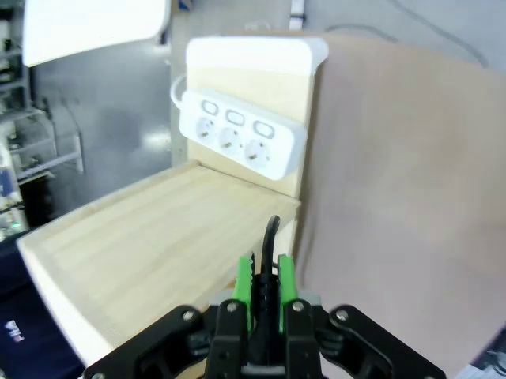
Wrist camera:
To grasp the white power strip, the gripper must open about 7.4 cm.
